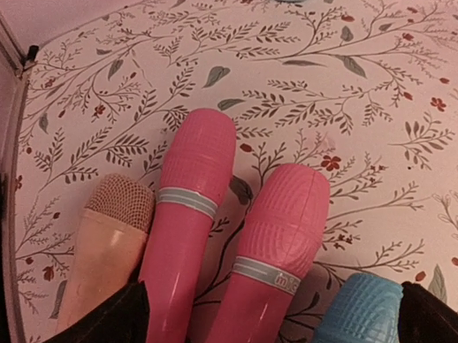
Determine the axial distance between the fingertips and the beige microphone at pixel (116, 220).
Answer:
5.4 cm
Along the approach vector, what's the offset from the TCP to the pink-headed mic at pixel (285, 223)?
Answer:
5.7 cm
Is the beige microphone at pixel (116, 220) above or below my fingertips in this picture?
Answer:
above
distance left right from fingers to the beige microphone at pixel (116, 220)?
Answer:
left: 8.5 cm
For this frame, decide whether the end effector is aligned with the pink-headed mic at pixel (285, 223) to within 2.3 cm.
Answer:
yes
